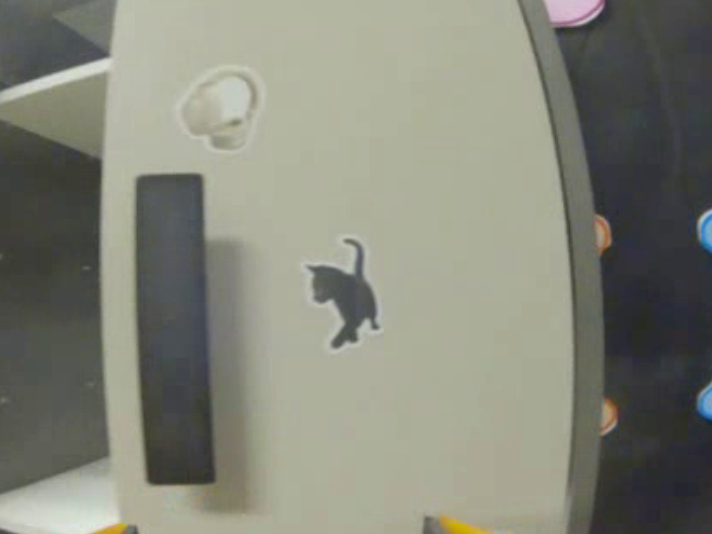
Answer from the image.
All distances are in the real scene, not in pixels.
distance from the point at (457, 410) to the point at (626, 170)	0.525 meters
the point at (648, 341) depth estimate	0.628 meters
the point at (648, 341) → the point at (267, 2) length	0.607 meters
the point at (626, 170) range from camera	0.648 meters
camera range to the point at (267, 2)	0.288 meters
distance from the point at (199, 152) to the point at (379, 204)	0.098 meters
depth of the point at (199, 152)	0.273 meters
camera range to the point at (379, 204)	0.287 meters
